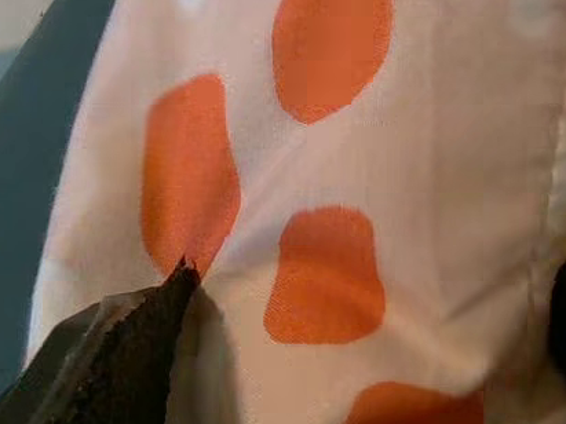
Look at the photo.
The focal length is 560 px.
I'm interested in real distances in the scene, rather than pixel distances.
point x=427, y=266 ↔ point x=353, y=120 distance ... 2.3cm
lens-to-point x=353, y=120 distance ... 8.1cm
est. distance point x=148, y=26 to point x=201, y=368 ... 7.4cm
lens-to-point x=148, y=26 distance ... 12.4cm
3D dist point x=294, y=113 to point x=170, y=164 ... 3.1cm
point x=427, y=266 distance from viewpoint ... 7.9cm
